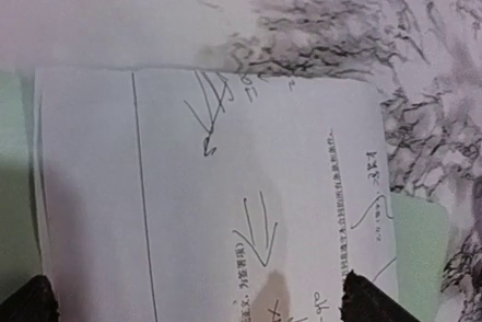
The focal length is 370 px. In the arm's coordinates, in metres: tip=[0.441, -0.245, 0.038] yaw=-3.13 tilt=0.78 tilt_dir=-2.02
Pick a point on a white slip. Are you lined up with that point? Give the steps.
White slip: pixel (211, 213)
Spot straight below the gripper: (176, 289)
Gap right in the image ≈ 0.012 m
Gap up in the image ≈ 0.025 m
Image right, in the arm's axes = (cos(yaw), sin(yaw)) = (cos(-3.13), sin(-3.13)) = (-1.000, -0.012)
Image up, in the arm's axes = (-sin(yaw), cos(yaw)) = (0.012, -1.000)
Move = gap right × image right + gap up × image up = 0.012 × (-1.000, -0.012) + 0.025 × (0.012, -1.000) = (-0.012, -0.025) m
New position = tip + move = (0.441, -0.245) + (-0.012, -0.025) = (0.429, -0.270) m
Distance to move = √((-0.012)² + (-0.025)²) = 0.028 m
Lined up (within 0.02 m)? 0.028 ≥ 0.02, so no
